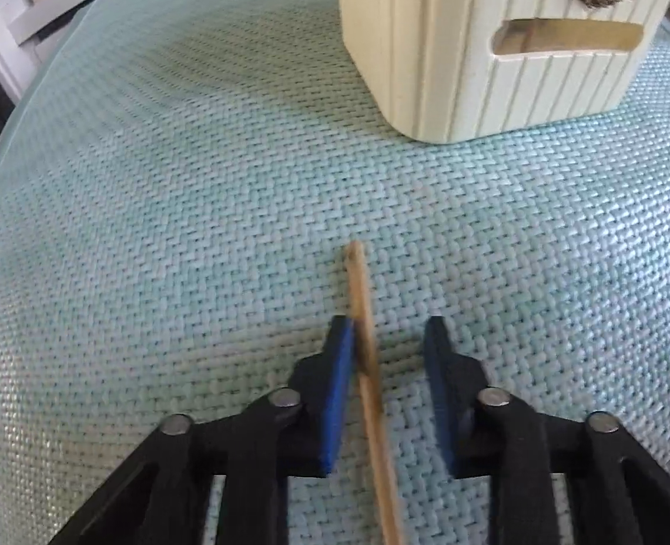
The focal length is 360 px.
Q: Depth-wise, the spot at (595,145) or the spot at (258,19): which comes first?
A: The spot at (595,145).
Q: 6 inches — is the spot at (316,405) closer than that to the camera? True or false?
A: True.
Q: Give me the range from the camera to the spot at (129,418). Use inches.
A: Around 4.9 inches.
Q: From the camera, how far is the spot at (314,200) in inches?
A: Around 6.0 inches.
